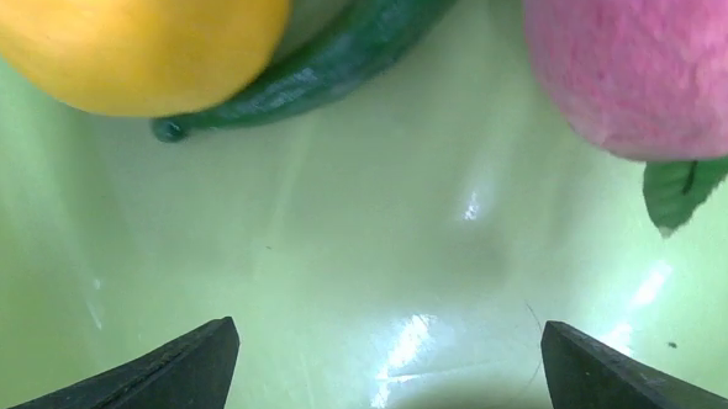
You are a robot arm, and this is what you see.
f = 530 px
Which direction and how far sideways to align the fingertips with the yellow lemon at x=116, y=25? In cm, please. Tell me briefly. Looks like 4.6cm to the left.
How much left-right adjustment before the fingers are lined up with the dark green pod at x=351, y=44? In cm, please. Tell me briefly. 0.8cm to the left or so.
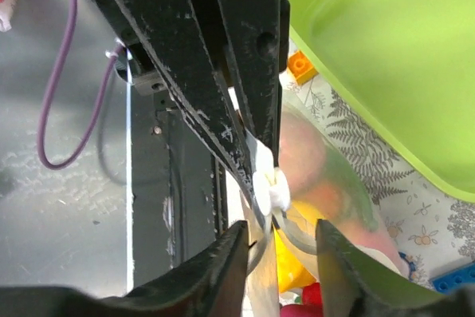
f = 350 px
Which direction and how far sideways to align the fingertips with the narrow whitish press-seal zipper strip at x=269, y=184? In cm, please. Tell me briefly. Looks like 0.5cm to the left.
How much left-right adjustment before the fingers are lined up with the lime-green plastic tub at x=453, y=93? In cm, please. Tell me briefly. 19.9cm to the right or so.
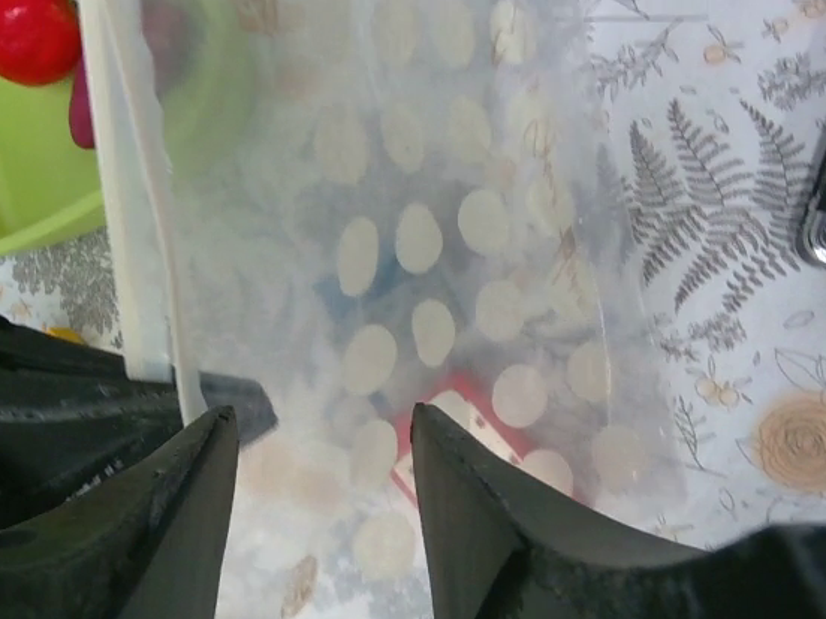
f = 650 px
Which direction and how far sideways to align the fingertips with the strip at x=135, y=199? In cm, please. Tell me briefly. Looks like 4.8cm to the left.
